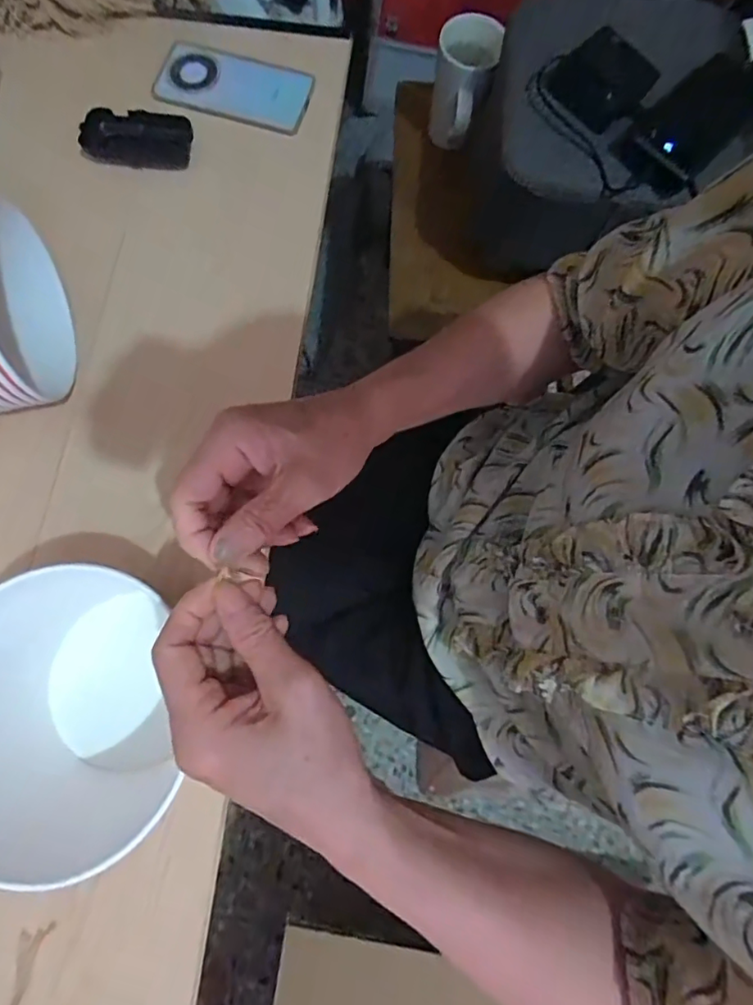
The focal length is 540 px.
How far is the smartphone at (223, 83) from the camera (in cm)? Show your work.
Opposite edges: (161, 68), (308, 107)
Physical size parallel to the image plane ≈ 16.7 cm
Apparent size = sqrt((308 - 161)^2 + (107 - 68)^2) = 152 px
Distance = focal length * physical size / apparent size = 540 * 16.7 / 152 = 59.3 cm
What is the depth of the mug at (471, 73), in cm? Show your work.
Opposite edges: (475, 13), (452, 150)
Physical size parallel to the image plane ≈ 19.1 cm
Apparent size = sqrt((475 - 452)^2 + (150 - 13)^2) = 139 px
Distance = focal length * physical size / apparent size = 540 * 19.1 / 139 = 74.2 cm
